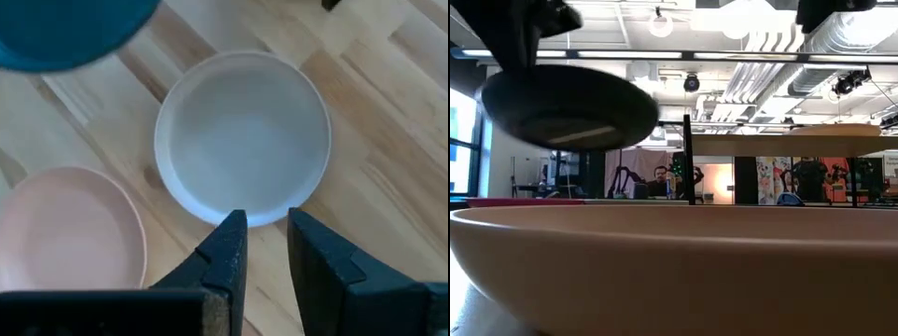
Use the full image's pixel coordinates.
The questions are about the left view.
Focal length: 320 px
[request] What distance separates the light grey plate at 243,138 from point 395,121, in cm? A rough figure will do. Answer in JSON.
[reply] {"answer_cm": 16}
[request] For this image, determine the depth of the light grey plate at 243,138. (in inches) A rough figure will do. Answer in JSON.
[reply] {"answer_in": 14}
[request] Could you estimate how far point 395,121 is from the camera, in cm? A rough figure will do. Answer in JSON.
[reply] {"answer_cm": 33}
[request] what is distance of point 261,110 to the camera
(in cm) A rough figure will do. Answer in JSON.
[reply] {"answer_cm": 35}
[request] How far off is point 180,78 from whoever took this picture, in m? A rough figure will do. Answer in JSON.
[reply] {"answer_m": 0.36}
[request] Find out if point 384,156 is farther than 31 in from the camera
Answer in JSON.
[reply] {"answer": false}
